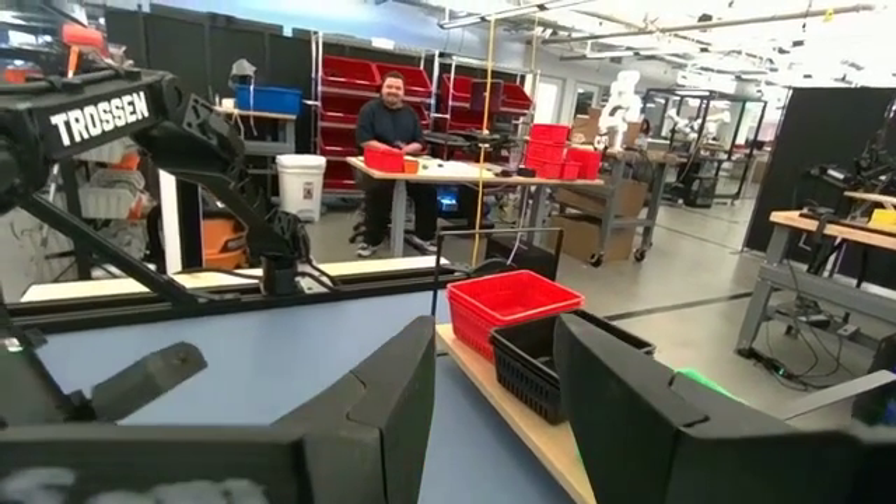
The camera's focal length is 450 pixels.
From the tips of the fingers, how far forward along the approach axis is the black basket at column 534, row 363? Measure in millimeters. Digits only.
266
To grab the black basket at column 534, row 363, do I steer left or right?
right
